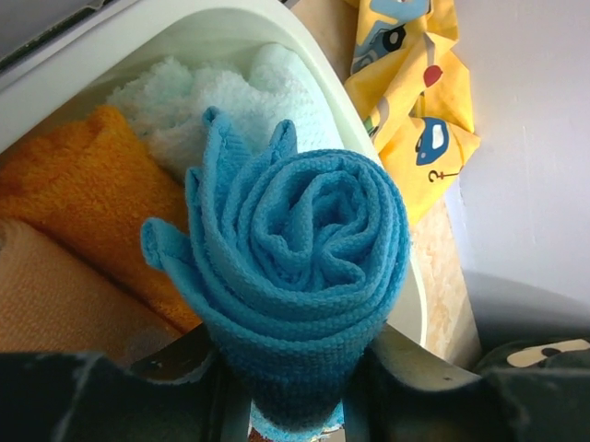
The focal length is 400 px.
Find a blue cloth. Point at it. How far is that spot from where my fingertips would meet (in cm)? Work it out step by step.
Where the fingertips would meet: pixel (297, 272), depth ≈ 14.9 cm
Blue cloth: pixel (286, 269), depth ≈ 8.6 cm
Forward = object depth - fingertip depth = 8.6 - 14.9 = -6.3 cm
Right of the fingertips ≈ -0.2 cm
Down from the fingertips ≈ -0.9 cm
Straight-line distance = √(forward² + right² + down²) = √((-6.3)² + (-0.2)² + (-0.9)²) = 6.4 cm
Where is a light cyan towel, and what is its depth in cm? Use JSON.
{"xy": [286, 98], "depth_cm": 12.2}
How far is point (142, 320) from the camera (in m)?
0.115
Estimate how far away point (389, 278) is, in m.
0.088
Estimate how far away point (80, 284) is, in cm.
10.2
